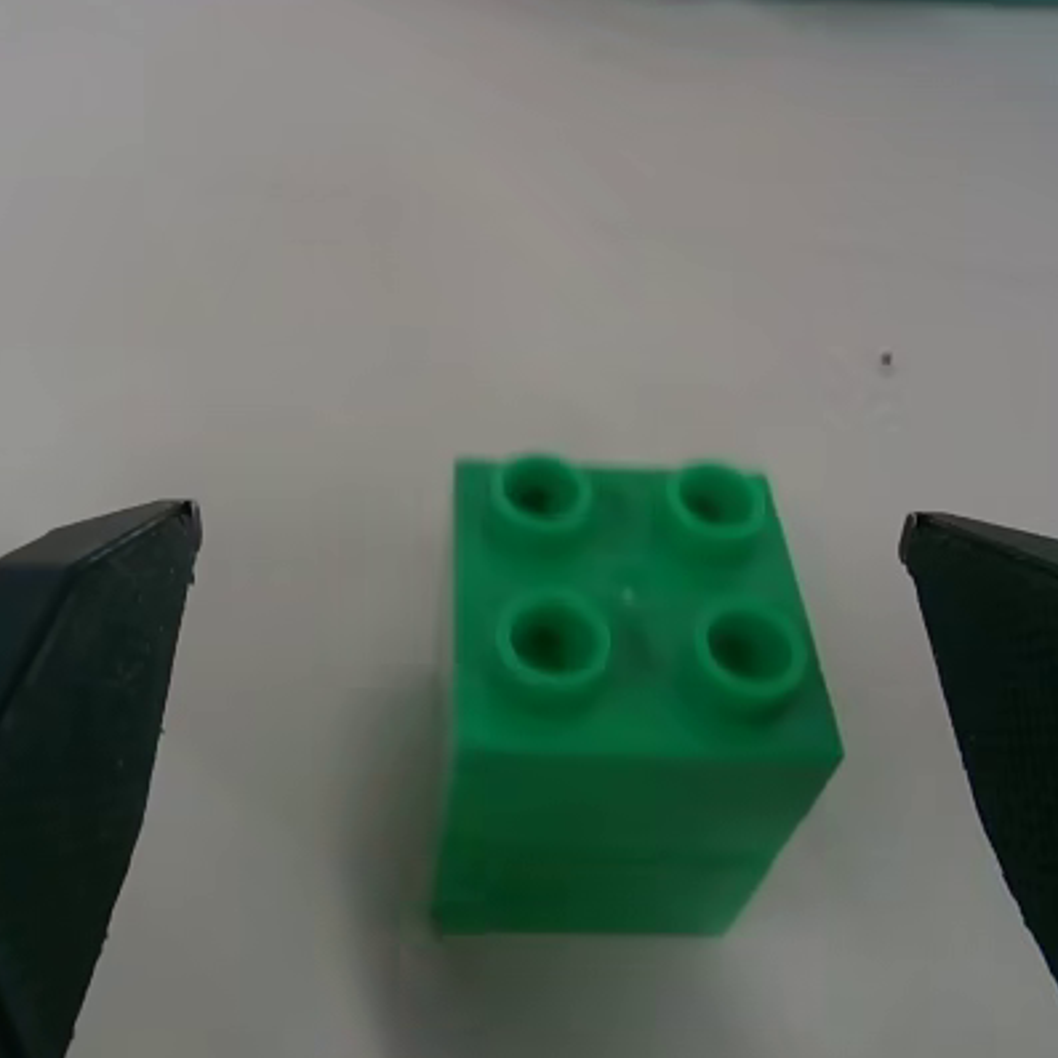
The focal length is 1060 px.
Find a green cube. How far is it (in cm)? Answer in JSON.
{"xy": [632, 686], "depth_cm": 9.2}
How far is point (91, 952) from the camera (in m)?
0.07
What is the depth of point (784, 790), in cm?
9.1
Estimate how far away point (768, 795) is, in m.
0.09
